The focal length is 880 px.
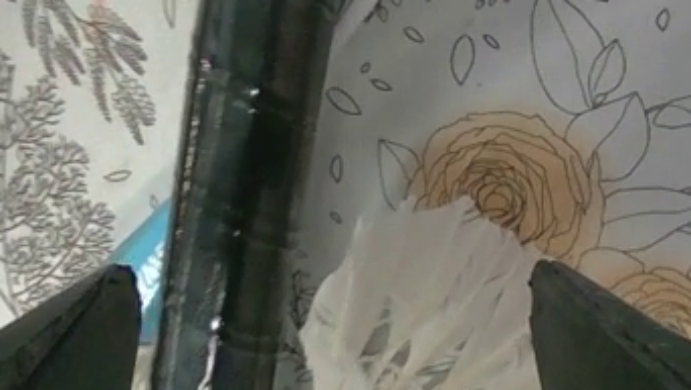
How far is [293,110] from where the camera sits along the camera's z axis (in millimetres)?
162

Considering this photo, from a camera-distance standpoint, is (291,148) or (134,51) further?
(134,51)

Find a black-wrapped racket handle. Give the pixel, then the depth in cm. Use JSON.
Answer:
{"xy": [251, 140], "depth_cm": 16.1}

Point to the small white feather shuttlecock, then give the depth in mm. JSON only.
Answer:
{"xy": [423, 364], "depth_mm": 188}

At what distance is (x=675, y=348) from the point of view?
0.101 metres

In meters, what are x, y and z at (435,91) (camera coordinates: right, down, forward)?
(0.019, -0.022, 0.182)

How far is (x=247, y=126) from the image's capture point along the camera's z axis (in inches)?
6.32

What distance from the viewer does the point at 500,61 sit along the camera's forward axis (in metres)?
0.176

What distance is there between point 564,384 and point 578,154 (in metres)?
0.061

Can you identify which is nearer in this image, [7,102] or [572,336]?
[572,336]

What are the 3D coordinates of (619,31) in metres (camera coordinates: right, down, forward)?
(0.052, -0.031, 0.167)

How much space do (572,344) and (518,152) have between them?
64mm

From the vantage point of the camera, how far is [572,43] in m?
0.170

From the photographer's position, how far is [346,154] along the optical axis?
192 mm

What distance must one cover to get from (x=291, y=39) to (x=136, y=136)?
6.8 cm

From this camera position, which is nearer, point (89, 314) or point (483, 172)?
point (89, 314)

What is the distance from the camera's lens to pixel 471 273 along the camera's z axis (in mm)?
184

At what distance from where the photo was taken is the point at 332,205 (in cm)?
19.6

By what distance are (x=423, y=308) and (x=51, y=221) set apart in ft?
0.330
